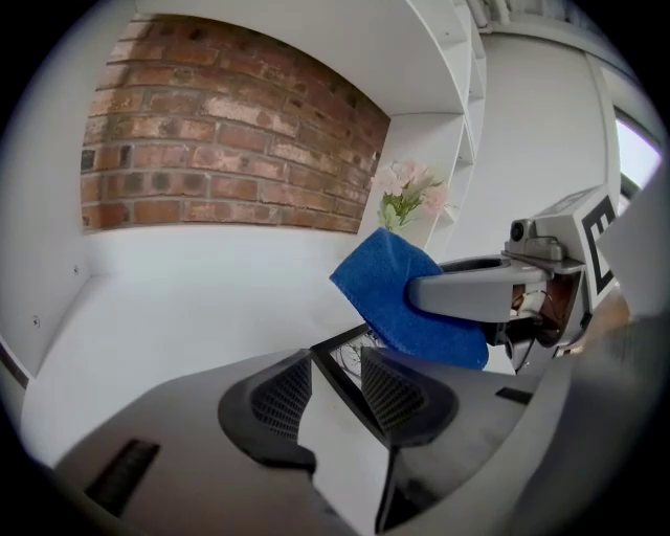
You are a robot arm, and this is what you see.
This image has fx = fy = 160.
From the camera, how far is point 218,169?
1: 123.1 cm
2: 57.1 cm
3: 26.4 cm
4: 265.7 cm
Answer: 3
How far is it from point 276,302 over to point 218,169?
1: 47.1 cm
2: 31.8 cm
Answer: 2
How far back from the lens is point 276,302?
1: 58.8 cm
2: 15.4 cm
3: 37.6 cm
4: 24.1 cm
Answer: 4
For this image, determine the depth of point 361,172.
1: 51.9 cm
2: 5.0 cm
3: 23.8 cm
4: 11.0 cm
Answer: 1
Measure how much further back point 243,205 is relative to point 370,314.
1: 23.0 cm
2: 49.8 cm
Answer: 1
